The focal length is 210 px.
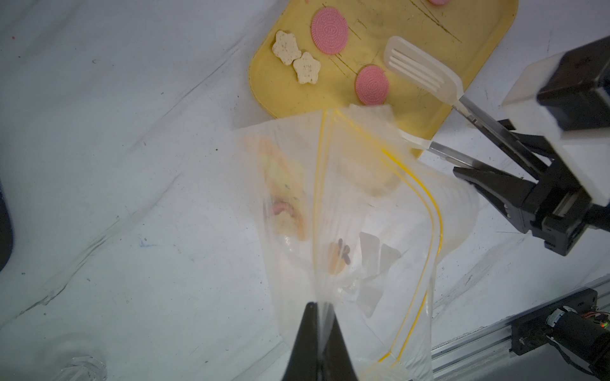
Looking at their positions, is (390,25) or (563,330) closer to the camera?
(390,25)

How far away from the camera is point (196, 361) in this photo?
10.80 inches

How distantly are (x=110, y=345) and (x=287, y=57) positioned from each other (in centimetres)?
36.6

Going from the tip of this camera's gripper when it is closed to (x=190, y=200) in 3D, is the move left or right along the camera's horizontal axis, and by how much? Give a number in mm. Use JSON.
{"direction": "left", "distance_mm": 139}

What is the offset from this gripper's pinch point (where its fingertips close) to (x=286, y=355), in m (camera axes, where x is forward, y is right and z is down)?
(0.206, -0.040, 0.167)

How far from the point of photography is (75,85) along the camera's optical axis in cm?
19.8

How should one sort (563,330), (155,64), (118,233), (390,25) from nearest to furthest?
(155,64) < (118,233) < (390,25) < (563,330)

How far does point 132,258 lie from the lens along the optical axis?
9.29 inches

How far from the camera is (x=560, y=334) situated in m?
0.391

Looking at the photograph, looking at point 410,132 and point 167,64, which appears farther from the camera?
point 410,132

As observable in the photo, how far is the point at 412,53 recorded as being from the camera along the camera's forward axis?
208mm

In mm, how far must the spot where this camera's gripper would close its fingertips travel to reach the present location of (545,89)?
163

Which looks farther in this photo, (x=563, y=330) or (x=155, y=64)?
(x=563, y=330)

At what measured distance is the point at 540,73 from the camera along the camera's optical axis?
0.406 ft

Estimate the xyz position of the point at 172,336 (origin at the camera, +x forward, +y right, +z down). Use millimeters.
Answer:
(262, -175, 168)

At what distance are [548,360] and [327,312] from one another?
659 millimetres

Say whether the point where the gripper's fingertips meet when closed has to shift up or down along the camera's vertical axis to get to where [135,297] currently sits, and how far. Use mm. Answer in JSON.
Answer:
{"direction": "down", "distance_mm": 65}

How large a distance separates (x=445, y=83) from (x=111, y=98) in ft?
1.067

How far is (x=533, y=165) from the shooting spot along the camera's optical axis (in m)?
0.200

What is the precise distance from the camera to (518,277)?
1.241ft

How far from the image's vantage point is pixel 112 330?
24.5cm

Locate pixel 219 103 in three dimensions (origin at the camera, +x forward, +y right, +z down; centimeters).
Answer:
(22.7, -10.1, -8.6)

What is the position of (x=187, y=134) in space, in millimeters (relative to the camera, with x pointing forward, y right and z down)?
(225, -135, -55)

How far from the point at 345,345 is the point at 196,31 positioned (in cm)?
27.1

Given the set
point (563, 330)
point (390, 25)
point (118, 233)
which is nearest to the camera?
point (118, 233)

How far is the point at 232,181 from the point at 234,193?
1.3 centimetres

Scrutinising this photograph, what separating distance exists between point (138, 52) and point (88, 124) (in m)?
0.081
